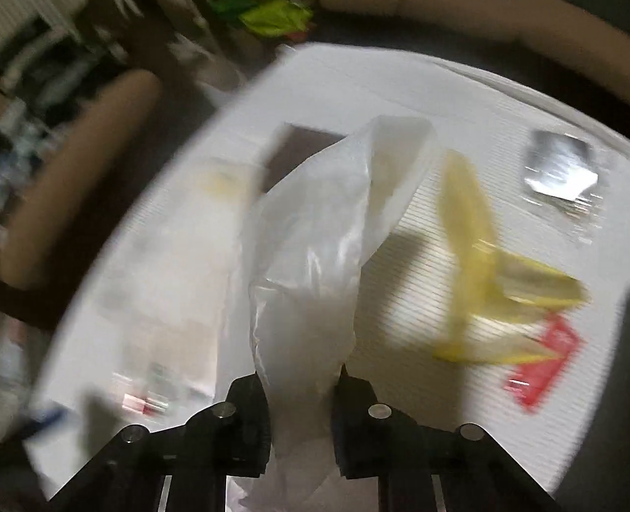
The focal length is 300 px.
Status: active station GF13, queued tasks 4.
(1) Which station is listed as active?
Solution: The active station is GF13.
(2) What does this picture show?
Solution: It shows a black gripper holding a translucent white plastic bag over a white surface scattered with wrappers and packaging.
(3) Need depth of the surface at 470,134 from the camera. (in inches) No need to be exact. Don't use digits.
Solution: Eleven inches
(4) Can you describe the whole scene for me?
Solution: A black two-fingered gripper is holding a crumpled, translucent white plastic bag above a white, textured tabletop. Around it lie a yellow wrapper or bag, a small red packet, a shiny silver item and some clear plastic packaging. The background is blurry, with brown rounded shapes at the edges and something bright green near the top.
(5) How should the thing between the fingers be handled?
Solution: Grip it gently and move it slowly, since it looks like thin plastic that could tear or slip.
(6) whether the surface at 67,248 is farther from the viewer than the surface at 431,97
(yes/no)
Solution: Yes
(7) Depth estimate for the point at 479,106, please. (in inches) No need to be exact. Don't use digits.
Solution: Eleven inches
